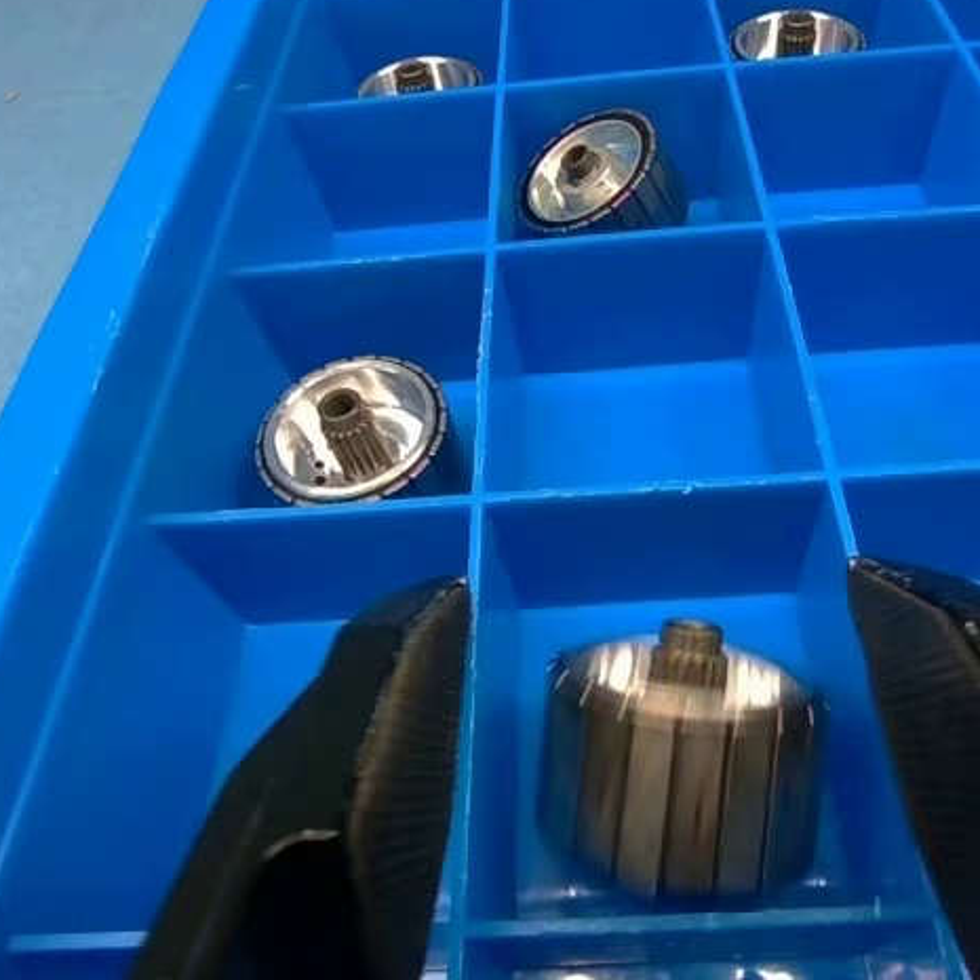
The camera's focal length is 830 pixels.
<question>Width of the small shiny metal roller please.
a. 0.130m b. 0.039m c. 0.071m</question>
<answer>b</answer>
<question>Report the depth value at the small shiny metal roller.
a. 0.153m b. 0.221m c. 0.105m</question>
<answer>c</answer>
